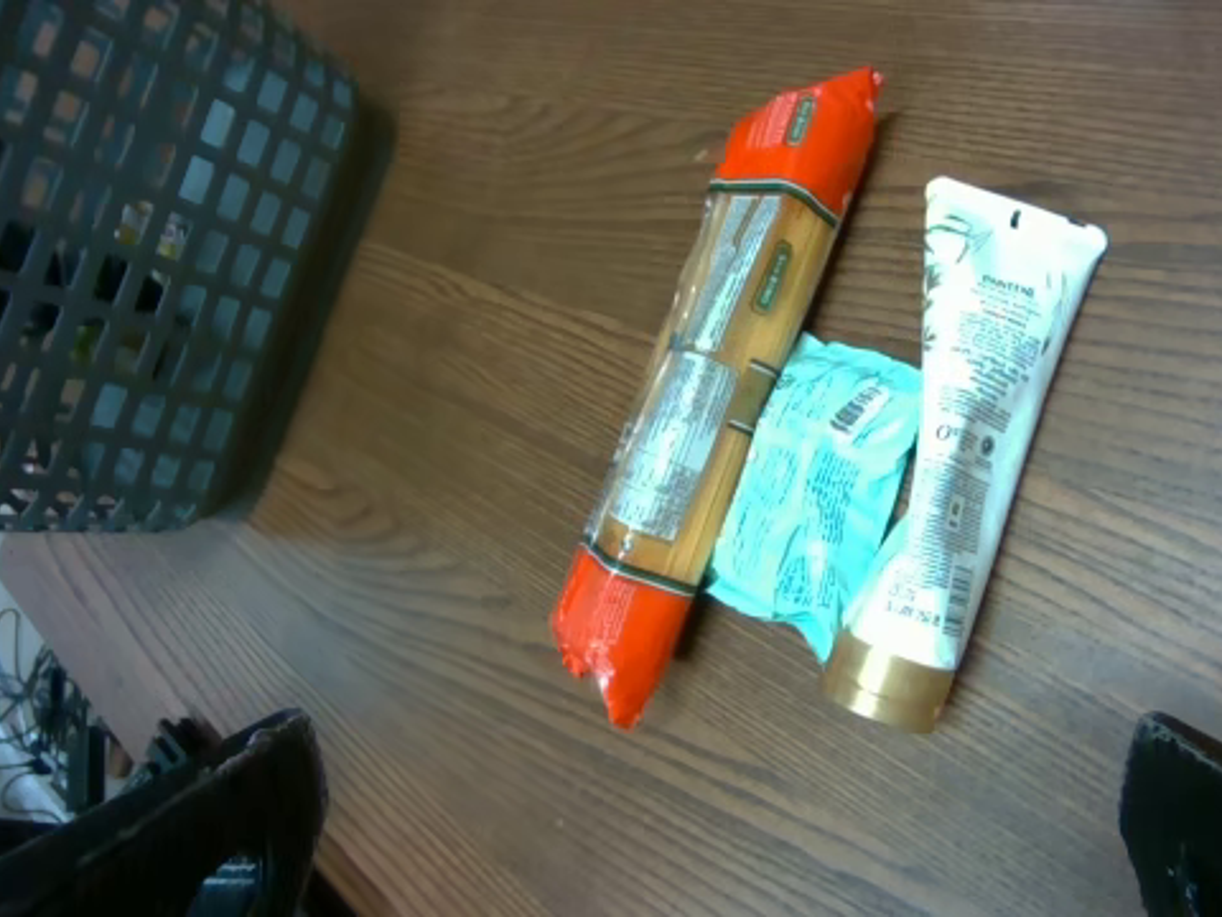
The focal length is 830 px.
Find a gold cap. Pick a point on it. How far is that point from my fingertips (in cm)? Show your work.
Where the fingertips would meet: pixel (716, 758), depth ≈ 9.5 cm
Gold cap: pixel (882, 686), depth ≈ 30.2 cm
Forward = object depth − fingertip depth = 30.2 − 9.5 = 20.7 cm
Right of the fingertips ≈ 6.0 cm
Down from the fingertips ≈ 5.0 cm
Straight-line distance = √(forward² + right² + down²) = √(20.7² + 6.0² + 5.0²) = 22.1 cm
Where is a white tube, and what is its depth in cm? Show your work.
Position in the image: (1011, 258)
Opposite edges: (855, 709), (1020, 205)
Size in pixels = √((1020 − 855)² + (709 − 205)²) = 530 px
Real size ≈ 20.3 cm
Distance from the camera = focal length × real size / size in pixels = 830 × 20.3 / 530 = 31.8 cm
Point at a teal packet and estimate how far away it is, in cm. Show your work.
Position in the image: (836, 431)
Opposite edges: (773, 619), (864, 351)
Size in pixels = √((864 − 773)² + (619 − 351)²) = 283 px
Real size ≈ 12.3 cm
Distance from the camera = focal length × real size / size in pixels = 830 × 12.3 / 283 = 36.1 cm
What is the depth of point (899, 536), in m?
0.30
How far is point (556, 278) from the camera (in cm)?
49.1
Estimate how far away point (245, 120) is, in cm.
49.9
